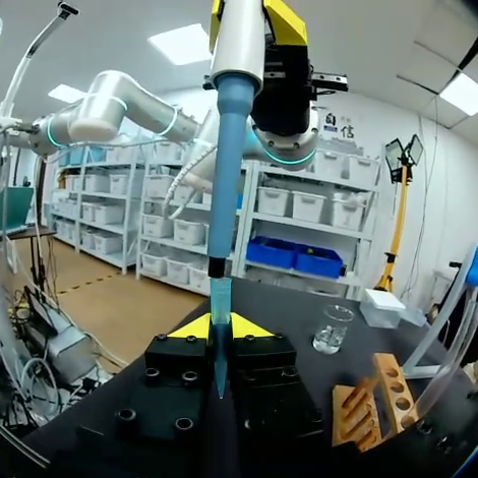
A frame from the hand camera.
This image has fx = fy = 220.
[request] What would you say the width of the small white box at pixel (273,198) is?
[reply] Roughly 0.8 feet.
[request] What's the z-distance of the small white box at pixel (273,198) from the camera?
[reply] The small white box at pixel (273,198) sits about 6.0 feet away.
